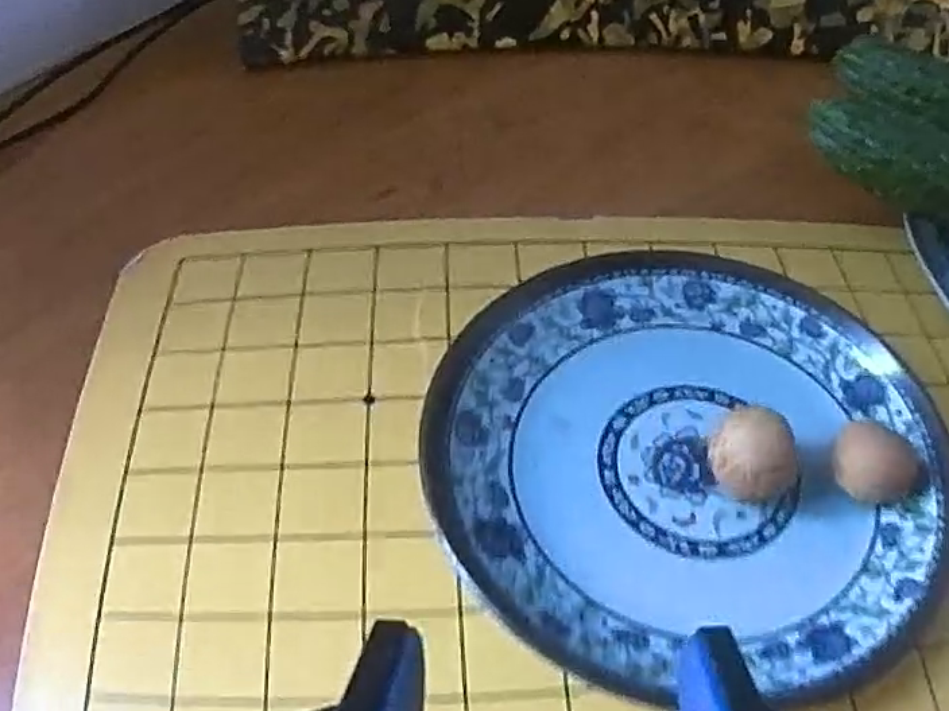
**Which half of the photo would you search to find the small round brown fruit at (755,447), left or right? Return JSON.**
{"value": "right"}

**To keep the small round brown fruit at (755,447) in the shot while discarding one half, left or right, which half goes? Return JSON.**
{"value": "left"}

